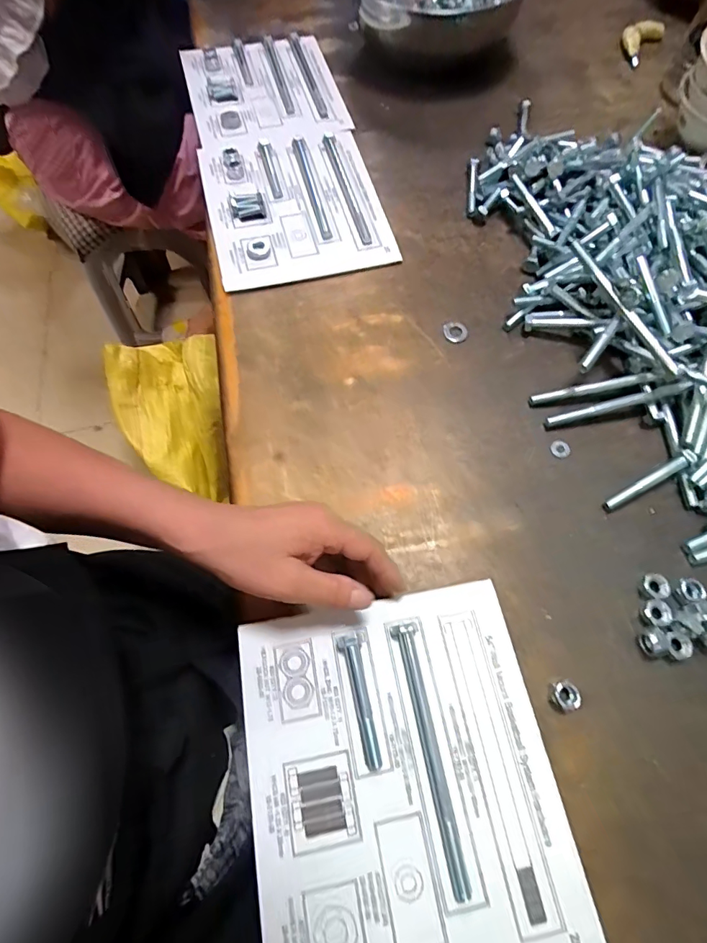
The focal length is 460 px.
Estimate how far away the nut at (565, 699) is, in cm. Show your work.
Edge pixels: (565, 680), (565, 714)
Actual size: about 2.4 cm
Apparent size = 714 - 680 = 34 px
Distance = focal length * actual size / apparent size = 460 * 2.4 / 34 = 32.5 cm
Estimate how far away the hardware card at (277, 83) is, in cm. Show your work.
Edge pixels: (189, 100), (335, 82)
Actual size: about 19.2 cm
Apparent size = sqrt((335 - 189)^2 + (100 - 82)^2) = 147 px
Distance = focal length * actual size / apparent size = 460 * 19.2 / 147 = 60.1 cm
